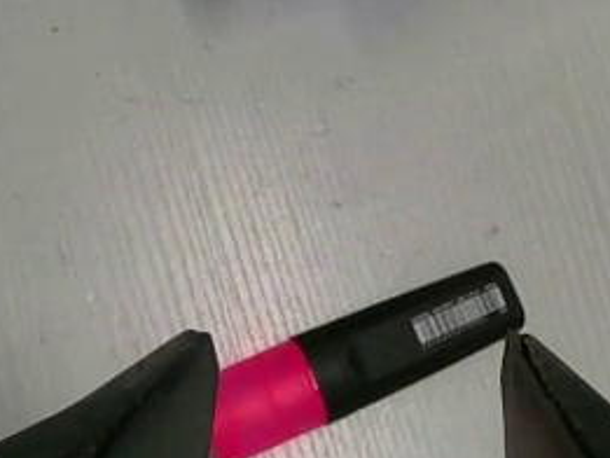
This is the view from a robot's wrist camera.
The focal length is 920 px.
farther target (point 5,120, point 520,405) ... point 5,120
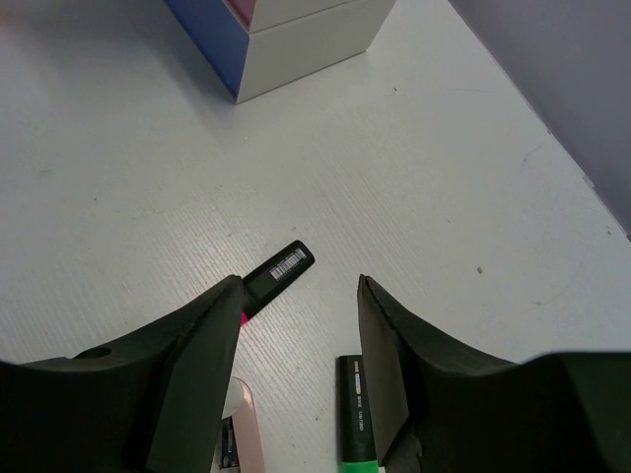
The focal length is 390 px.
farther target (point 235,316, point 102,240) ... point 102,240
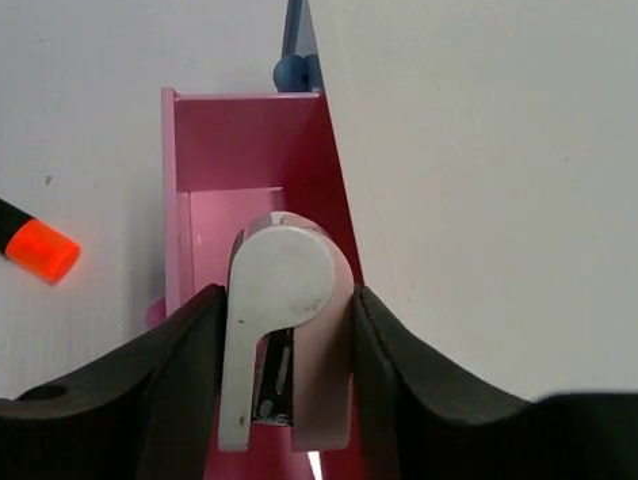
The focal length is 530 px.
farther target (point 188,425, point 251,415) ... point 251,415
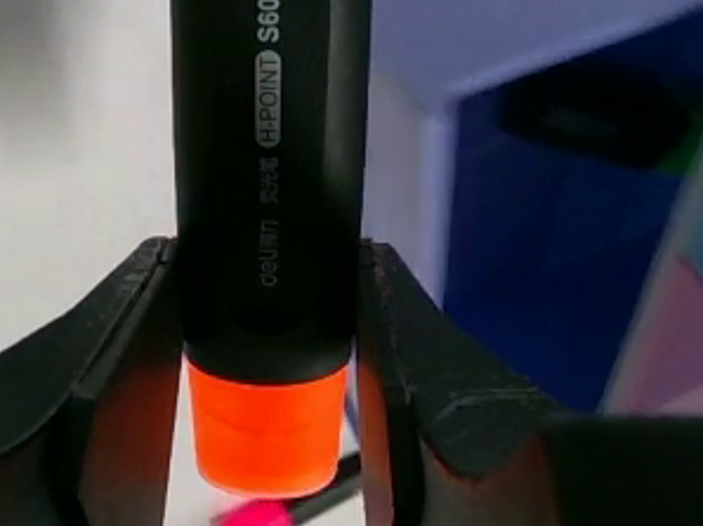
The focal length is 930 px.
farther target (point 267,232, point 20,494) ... point 267,232
